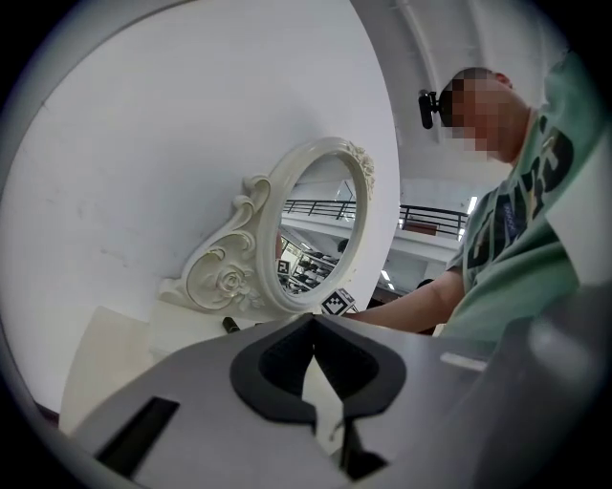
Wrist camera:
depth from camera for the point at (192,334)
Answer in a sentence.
It's 18 centimetres away.
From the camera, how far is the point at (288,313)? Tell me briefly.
Maybe 44 centimetres.
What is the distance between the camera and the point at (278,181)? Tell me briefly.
32 centimetres.
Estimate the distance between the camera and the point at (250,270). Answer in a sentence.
I'd estimate 33 centimetres.
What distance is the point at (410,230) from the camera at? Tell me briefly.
Estimated at 323 centimetres.
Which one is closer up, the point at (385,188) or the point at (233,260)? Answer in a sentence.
The point at (233,260) is in front.
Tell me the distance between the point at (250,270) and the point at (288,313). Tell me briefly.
approx 21 centimetres
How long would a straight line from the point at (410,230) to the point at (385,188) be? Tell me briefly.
roughly 314 centimetres
